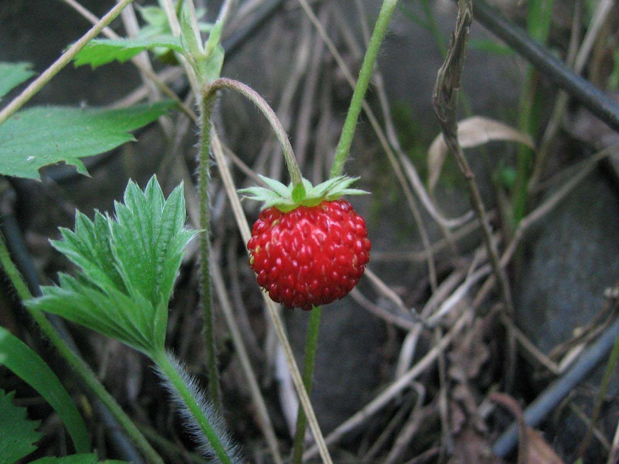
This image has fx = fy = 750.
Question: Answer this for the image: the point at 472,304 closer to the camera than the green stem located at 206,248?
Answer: No

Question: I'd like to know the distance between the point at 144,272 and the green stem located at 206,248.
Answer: 17 mm

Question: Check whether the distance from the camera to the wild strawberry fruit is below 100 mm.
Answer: Yes

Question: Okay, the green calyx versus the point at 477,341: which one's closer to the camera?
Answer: The green calyx

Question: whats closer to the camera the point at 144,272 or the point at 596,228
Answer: The point at 144,272

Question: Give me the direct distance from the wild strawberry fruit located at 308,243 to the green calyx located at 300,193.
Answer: 6 mm

